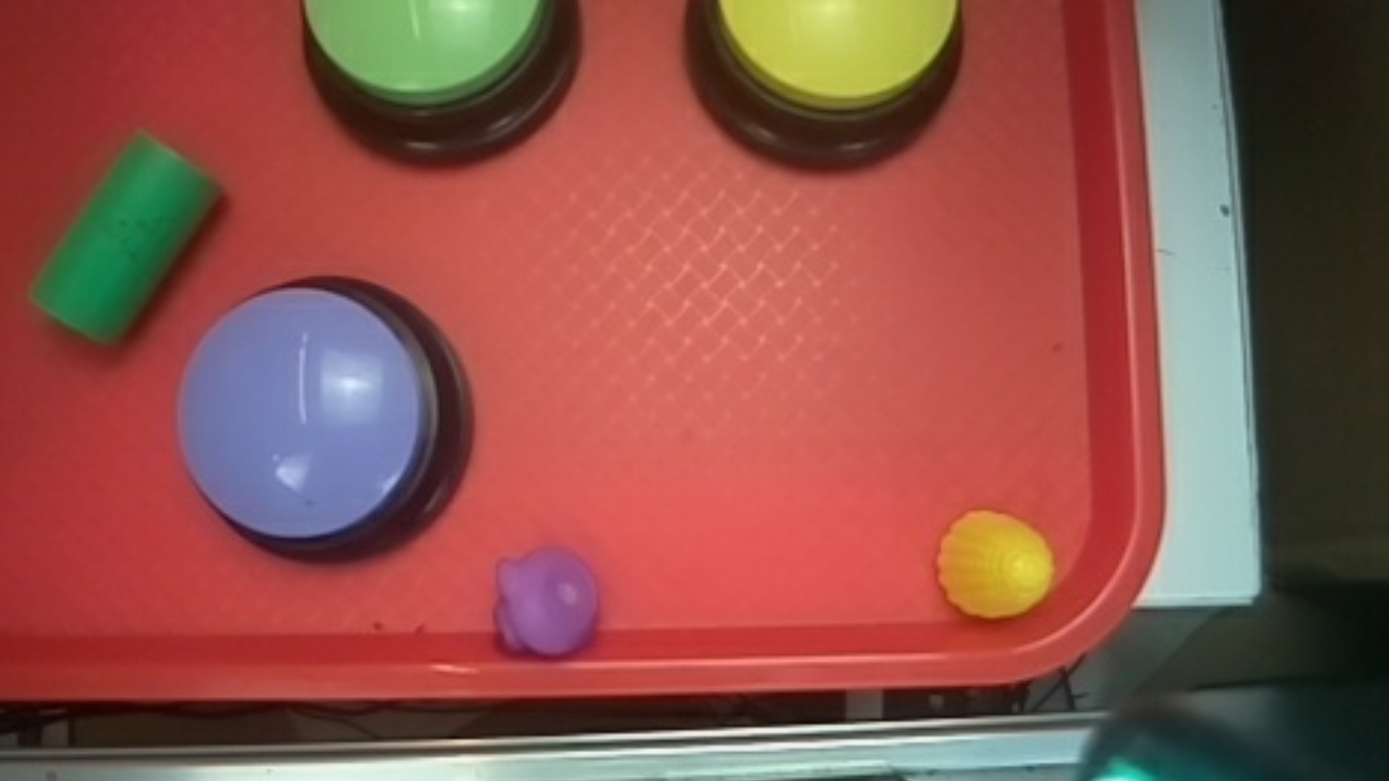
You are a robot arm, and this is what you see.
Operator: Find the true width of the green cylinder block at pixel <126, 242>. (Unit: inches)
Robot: 1.2 inches or so.
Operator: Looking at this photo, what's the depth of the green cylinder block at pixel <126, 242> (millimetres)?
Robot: It's roughly 285 millimetres from the lens.
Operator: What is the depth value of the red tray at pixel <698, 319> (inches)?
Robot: Somewhere near 12.2 inches.
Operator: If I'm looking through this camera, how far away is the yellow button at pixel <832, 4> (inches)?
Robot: Close to 11.0 inches.
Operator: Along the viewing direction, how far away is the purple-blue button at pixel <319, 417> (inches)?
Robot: The camera is 10.9 inches from the purple-blue button at pixel <319, 417>.
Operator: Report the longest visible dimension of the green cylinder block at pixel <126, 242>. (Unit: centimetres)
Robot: It comes to about 6.2 centimetres.
